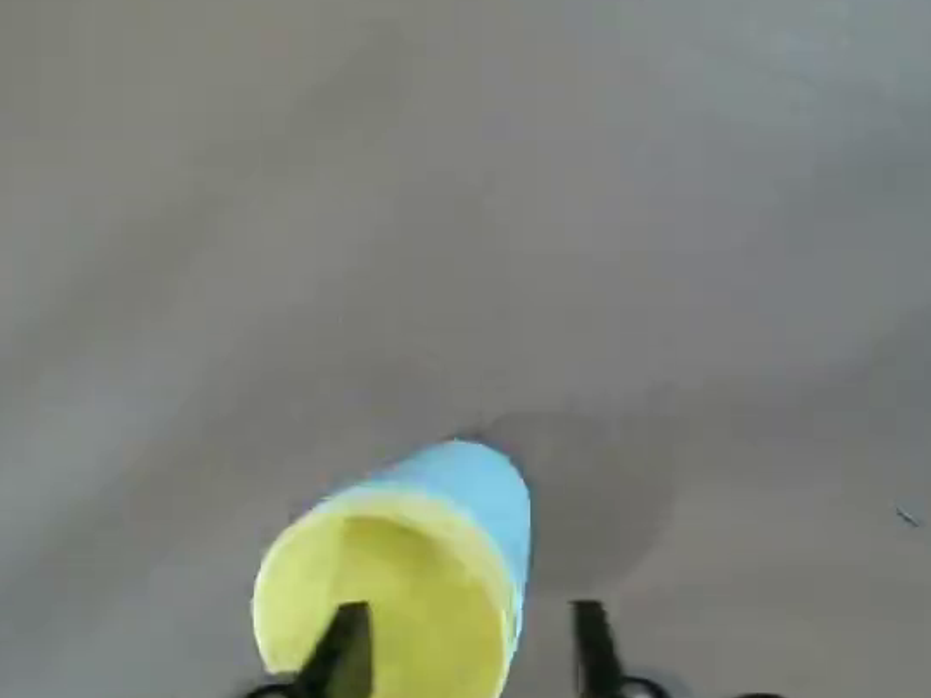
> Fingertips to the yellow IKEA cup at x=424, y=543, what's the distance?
2.3 cm.
